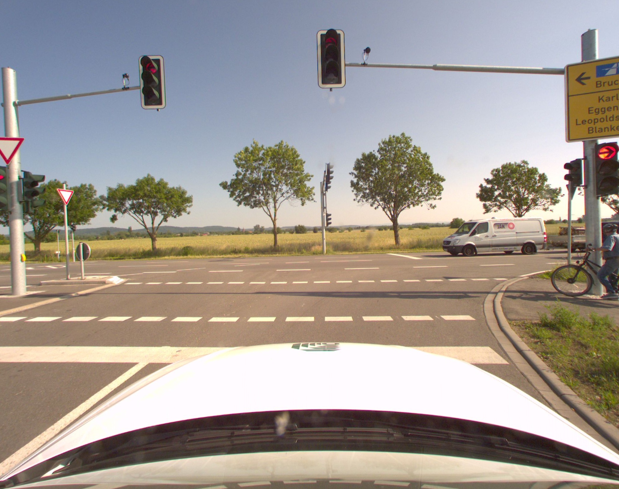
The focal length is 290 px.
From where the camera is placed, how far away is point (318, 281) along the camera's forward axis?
30.6ft

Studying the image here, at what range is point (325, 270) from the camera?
12263 millimetres

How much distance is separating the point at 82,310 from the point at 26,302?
2.10 meters

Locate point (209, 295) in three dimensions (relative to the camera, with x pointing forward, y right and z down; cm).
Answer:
(753, -253, 127)

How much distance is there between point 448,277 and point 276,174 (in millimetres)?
24048

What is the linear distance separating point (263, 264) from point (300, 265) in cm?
212

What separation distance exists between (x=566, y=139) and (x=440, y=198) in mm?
27106

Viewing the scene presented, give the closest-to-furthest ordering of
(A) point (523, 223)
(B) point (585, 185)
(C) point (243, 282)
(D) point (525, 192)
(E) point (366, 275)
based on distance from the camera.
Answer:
(C) point (243, 282), (E) point (366, 275), (A) point (523, 223), (D) point (525, 192), (B) point (585, 185)

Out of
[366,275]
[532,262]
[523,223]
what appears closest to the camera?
[366,275]

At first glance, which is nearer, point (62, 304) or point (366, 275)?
point (62, 304)

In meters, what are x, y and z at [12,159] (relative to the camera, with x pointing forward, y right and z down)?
(7.84, -8.01, -2.27)

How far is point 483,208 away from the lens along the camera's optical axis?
36152 millimetres

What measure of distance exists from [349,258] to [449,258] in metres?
5.69

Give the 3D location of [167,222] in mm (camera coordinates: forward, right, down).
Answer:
(37893, -18424, -2837)

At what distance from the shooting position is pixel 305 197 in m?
33.7

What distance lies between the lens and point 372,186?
36724mm

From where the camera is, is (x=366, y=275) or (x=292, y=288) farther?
(x=366, y=275)

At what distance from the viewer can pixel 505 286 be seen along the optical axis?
7739 mm

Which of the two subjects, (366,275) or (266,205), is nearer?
(366,275)

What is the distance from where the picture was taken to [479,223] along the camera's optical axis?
17635mm

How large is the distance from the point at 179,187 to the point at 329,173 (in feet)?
80.5

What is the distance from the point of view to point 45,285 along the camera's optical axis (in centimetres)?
968

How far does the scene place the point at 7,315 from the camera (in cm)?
596
